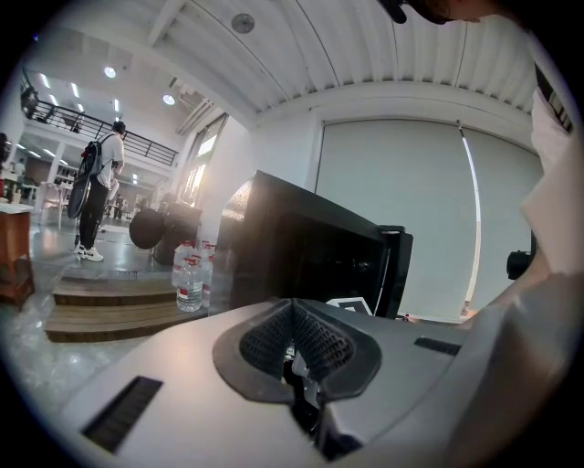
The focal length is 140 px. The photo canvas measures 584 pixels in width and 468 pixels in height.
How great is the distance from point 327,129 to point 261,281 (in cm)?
220.5

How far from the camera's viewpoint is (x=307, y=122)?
158.6cm

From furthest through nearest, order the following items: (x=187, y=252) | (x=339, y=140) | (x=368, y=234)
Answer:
(x=339, y=140) > (x=187, y=252) > (x=368, y=234)

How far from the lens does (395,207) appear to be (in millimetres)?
1211

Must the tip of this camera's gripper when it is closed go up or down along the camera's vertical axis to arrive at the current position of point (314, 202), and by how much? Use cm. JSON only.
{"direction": "up", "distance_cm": 9.4}

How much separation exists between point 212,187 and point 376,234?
3.09 m

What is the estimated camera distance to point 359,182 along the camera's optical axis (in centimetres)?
141.7

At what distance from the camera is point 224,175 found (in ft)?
7.79

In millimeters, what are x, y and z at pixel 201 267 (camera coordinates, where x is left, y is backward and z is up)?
(934, -1225, -357)

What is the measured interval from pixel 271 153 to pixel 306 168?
2.270 ft

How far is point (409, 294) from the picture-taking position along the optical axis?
1.05 metres

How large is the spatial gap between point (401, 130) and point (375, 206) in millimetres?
1057

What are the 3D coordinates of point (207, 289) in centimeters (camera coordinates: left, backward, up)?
(85.5, -118.8, -56.8)

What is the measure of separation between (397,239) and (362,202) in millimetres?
1210

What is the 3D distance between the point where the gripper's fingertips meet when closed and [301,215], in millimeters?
100

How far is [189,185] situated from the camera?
403.0 centimetres

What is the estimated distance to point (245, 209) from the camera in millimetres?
141

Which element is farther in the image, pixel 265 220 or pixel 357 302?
pixel 357 302

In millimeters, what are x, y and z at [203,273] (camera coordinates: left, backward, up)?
(904, -1222, -420)

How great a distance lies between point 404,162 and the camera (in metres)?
1.18

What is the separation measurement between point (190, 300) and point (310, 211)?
152.3 cm

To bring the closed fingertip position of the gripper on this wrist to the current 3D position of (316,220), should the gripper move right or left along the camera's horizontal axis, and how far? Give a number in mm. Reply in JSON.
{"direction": "right", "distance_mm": 24}

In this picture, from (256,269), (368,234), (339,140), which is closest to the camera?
(256,269)

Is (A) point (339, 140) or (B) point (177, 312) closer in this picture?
(B) point (177, 312)

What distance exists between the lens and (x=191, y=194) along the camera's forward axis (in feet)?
12.58

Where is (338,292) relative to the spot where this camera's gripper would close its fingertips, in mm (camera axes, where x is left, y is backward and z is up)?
(-133, -300, -141)

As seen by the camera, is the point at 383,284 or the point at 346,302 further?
the point at 383,284
